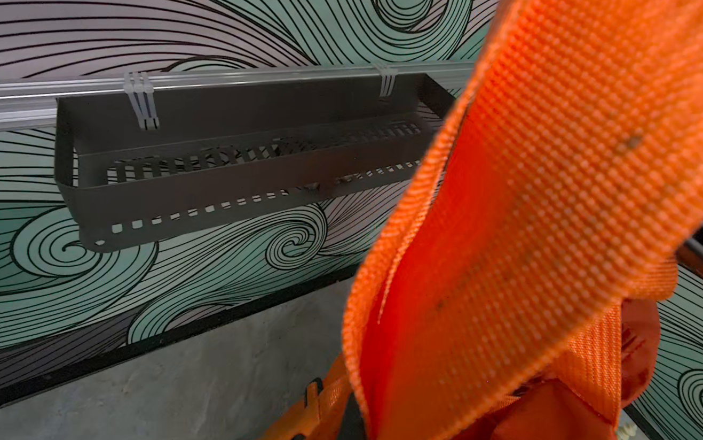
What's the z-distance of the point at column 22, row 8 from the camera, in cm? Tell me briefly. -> About 30 centimetres from the camera.
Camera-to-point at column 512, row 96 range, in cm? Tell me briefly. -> 6 centimetres, roughly.
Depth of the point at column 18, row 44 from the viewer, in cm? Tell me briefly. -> Maybe 31 centimetres.
